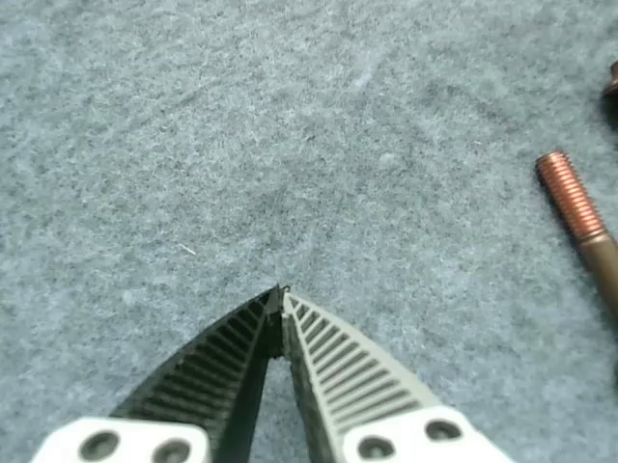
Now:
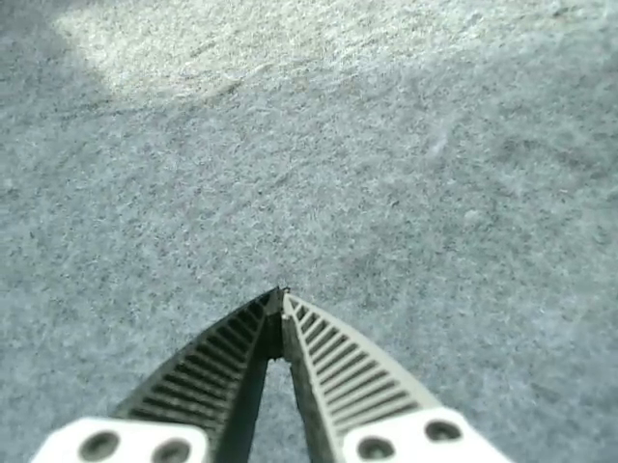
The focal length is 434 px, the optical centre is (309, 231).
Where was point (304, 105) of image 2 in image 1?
[221, 14]
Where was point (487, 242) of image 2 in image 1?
[398, 188]
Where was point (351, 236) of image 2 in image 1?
[260, 169]
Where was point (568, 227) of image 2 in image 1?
[476, 179]
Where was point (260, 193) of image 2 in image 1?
[162, 111]
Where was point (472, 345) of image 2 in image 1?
[372, 290]
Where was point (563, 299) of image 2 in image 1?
[462, 250]
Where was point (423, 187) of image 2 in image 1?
[341, 123]
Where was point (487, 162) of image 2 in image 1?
[409, 104]
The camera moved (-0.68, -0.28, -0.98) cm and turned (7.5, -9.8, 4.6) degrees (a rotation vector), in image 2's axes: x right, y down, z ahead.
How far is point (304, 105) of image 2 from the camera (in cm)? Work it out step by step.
Same point in image 1: (221, 14)
Lens distortion: small
Without the rotation = (221, 14) rotated by (-7.5, 9.8, -4.6) degrees = (285, 89)
Shift in x = 285 - 304 = -19 px
Pixels from centre = 285 - 309 = -24 px
Depth = (focal length * move right - pixels from centre * move ahead) / shift = (434 * (-0.68) - (-24) * (-0.98)) / (-19) = (-295.12 - 23.52) / (-19) = -318.64 / (-19) = 16.8 cm
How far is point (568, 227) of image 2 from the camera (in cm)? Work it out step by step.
Same point in image 1: (476, 179)
Lens distortion: small
Without the rotation = (476, 179) rotated by (-7.5, 9.8, -4.6) degrees = (563, 217)
Shift in y = 217 - 227 = -10 px
Pixels from centre = 217 - 231 = -14 px
Depth = (focal length * move down - pixels from centre * move ahead) / shift = (434 * (-0.28) - (-14) * (-0.98)) / (-10) = (-121.52 - 13.72) / (-10) = -135.24 / (-10) = 13.5 cm
